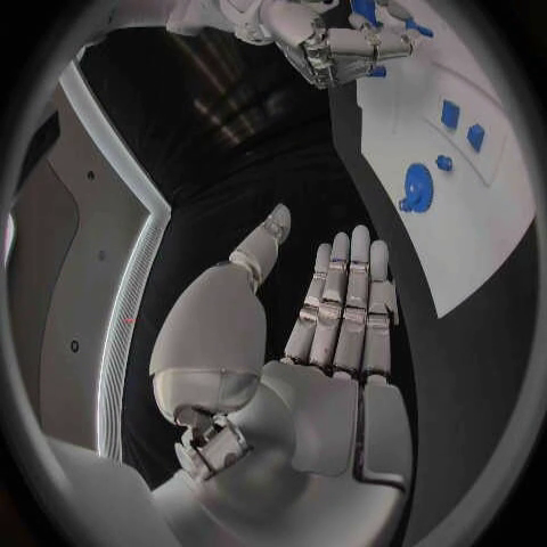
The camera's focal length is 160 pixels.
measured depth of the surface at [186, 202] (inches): 58.9
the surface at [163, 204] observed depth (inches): 61.3
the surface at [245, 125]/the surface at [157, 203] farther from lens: surface at [157, 203]
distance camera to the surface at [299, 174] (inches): 35.6
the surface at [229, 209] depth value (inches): 42.3
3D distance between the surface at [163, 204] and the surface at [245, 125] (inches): 53.3
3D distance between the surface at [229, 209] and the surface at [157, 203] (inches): 48.7
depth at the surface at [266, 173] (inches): 40.8
